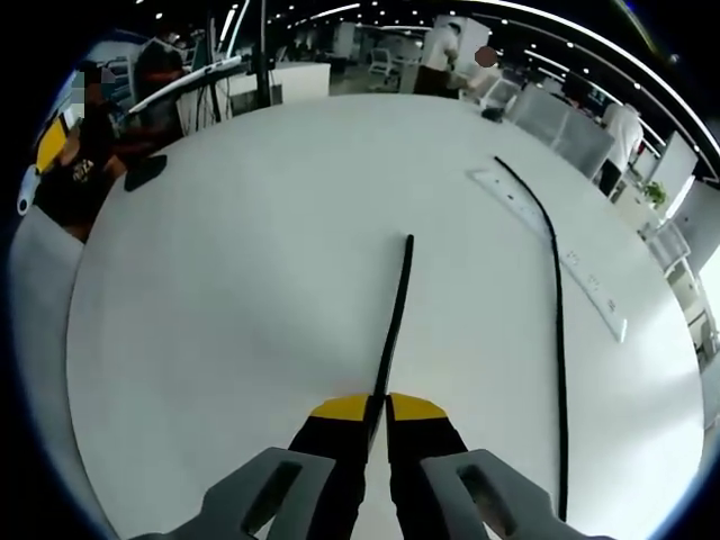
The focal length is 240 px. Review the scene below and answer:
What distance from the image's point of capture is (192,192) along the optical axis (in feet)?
0.712

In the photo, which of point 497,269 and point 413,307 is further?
point 497,269

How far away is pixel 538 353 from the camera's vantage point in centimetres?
14.8

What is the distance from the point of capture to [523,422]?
11.8 cm

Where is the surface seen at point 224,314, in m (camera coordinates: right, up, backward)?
(-0.102, -0.024, -0.143)

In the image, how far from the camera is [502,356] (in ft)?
0.480

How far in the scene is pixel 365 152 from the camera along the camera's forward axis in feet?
0.932

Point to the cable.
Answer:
(395, 315)

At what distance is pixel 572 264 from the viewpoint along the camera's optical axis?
8.42 inches

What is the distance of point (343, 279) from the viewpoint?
0.557ft

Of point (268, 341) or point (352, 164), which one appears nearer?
point (268, 341)

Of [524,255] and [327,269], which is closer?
[327,269]

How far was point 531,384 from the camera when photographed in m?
0.134

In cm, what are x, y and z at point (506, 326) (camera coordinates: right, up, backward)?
(10.5, -3.6, -16.0)

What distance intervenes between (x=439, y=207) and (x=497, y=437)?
211 mm

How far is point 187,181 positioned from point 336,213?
0.758 ft

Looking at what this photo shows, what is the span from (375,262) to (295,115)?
395mm

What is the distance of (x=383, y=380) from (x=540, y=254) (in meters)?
0.217
